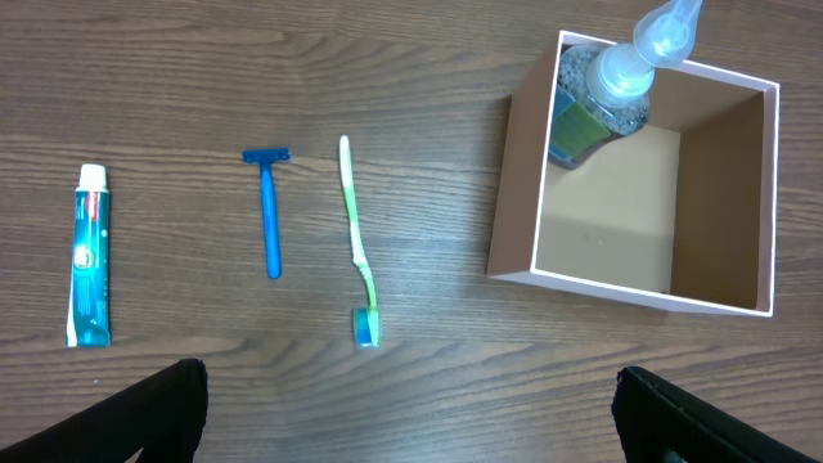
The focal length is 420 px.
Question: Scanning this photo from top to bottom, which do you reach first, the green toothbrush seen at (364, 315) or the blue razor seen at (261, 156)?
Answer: the blue razor

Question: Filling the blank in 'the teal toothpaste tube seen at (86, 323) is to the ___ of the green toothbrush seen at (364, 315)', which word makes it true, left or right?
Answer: left

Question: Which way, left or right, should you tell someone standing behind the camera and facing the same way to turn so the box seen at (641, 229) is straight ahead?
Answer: right

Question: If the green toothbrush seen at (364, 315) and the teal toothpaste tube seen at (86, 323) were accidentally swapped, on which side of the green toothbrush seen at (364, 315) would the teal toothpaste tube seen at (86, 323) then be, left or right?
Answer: right

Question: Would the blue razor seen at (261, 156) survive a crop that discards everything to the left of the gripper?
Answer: no

